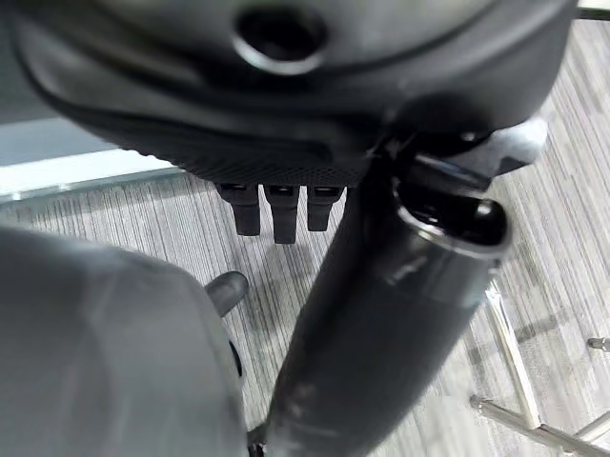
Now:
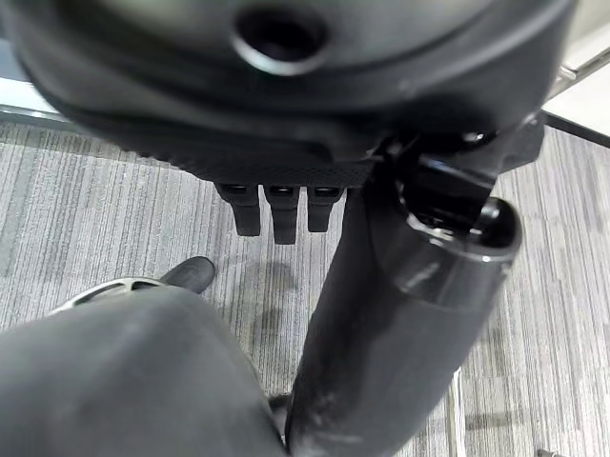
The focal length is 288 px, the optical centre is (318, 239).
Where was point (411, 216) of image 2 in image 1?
moved
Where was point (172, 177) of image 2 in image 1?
[171, 206]
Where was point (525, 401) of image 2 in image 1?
[565, 300]
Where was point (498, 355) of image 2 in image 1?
[530, 267]
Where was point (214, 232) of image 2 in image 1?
[230, 244]
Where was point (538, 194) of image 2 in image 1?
hidden
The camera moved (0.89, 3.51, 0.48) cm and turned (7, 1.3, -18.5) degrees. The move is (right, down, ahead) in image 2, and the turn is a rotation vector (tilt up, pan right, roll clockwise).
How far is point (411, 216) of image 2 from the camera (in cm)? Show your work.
Match in image 1: it moved, so can't triangulate
Depth ≈ 6.3 cm
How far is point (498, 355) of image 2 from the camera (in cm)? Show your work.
Match in image 1: (530, 267)
Lens distortion: small
Without the rotation = (530, 267) rotated by (-7, -1.3, 18.5) degrees = (501, 368)
Disparity in y = 368 − 355 = 13 px
Pixels from centre = 368 − 239 = 129 px
Depth = (focal length × move down − pixels from centre × move ahead) ÷ disparity = (288 × 3.51 − 129 × 0.48) ÷ 13 = (1010.88 − 61.92) ÷ 13 = 948.96 ÷ 13 = 73.0 cm
